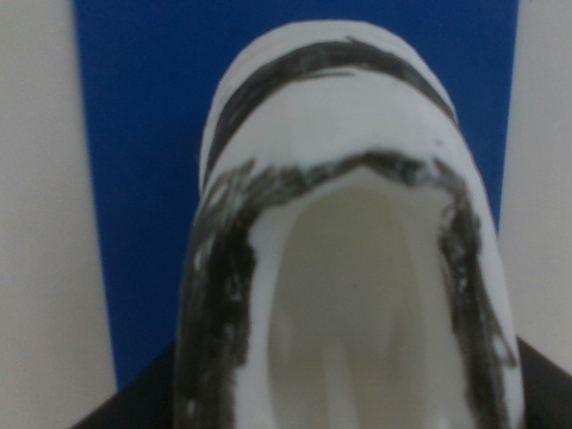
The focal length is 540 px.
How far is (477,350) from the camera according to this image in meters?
0.093

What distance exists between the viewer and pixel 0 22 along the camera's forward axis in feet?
0.431

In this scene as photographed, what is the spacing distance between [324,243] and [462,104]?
0.054 m

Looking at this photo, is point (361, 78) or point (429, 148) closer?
point (361, 78)

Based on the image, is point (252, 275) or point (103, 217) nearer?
point (252, 275)

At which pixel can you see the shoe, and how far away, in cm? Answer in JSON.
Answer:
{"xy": [347, 119], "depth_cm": 8.3}

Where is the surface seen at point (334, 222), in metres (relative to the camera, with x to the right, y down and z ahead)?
(0.010, 0.002, 0.107)

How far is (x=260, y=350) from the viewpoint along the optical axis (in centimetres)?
8.0

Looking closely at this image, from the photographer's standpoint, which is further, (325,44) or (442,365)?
(325,44)

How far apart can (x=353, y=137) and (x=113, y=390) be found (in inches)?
4.30

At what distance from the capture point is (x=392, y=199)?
0.285 feet

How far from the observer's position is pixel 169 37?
13.0 cm

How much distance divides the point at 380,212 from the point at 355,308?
0.86 inches

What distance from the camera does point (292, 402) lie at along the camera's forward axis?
0.103m

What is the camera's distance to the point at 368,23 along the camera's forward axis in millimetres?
127

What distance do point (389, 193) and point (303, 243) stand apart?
2.9 cm

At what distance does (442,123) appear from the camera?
0.417 ft

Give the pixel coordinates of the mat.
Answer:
(145, 119)

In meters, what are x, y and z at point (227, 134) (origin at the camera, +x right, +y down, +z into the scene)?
(-0.011, -0.015, 0.100)
